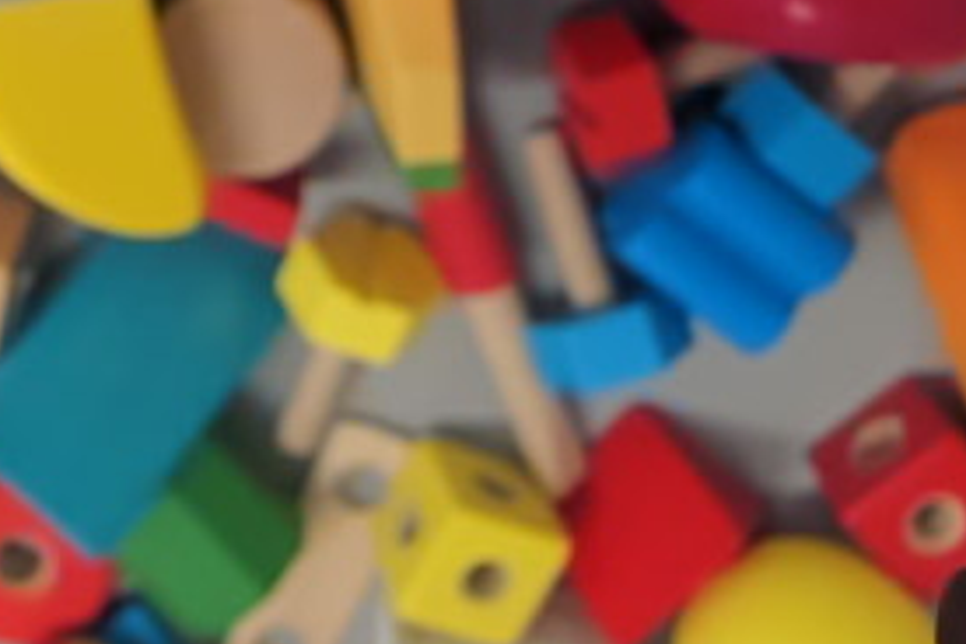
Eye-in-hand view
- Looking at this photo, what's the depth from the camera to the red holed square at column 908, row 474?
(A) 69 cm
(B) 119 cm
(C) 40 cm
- C
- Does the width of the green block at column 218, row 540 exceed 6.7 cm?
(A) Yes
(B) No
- B
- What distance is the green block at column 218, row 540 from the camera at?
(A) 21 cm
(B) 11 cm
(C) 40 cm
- C
